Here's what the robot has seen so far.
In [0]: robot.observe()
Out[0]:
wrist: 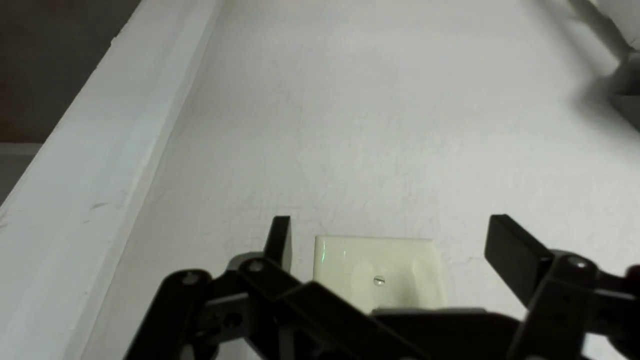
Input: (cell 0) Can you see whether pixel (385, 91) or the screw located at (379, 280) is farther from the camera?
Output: pixel (385, 91)
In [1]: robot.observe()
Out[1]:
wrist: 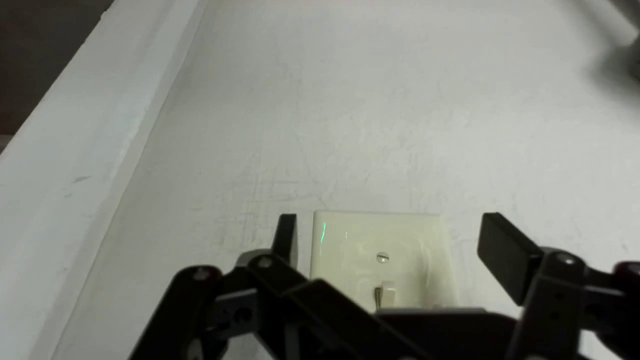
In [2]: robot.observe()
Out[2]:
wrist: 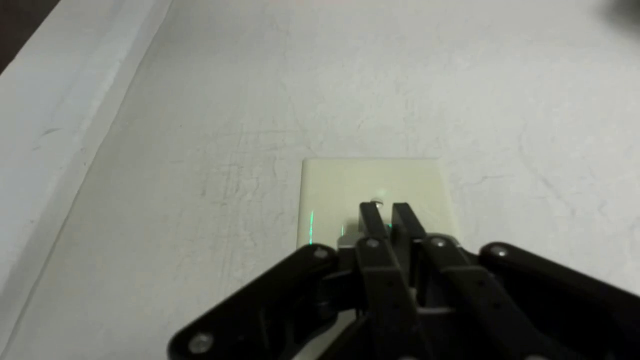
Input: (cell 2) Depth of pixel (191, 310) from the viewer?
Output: 0.165 metres
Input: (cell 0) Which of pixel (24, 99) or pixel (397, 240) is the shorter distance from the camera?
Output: pixel (397, 240)
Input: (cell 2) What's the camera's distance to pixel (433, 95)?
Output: 0.239 metres
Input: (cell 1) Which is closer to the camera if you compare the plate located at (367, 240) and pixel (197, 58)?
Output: the plate located at (367, 240)
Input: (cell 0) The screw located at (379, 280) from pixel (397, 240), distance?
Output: 0.032 metres
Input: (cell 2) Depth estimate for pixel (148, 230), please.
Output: 0.188 metres
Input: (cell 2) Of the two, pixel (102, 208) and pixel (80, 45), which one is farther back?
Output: pixel (80, 45)
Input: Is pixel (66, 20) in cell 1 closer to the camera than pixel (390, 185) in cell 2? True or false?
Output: false
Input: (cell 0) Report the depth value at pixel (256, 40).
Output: 0.384 metres
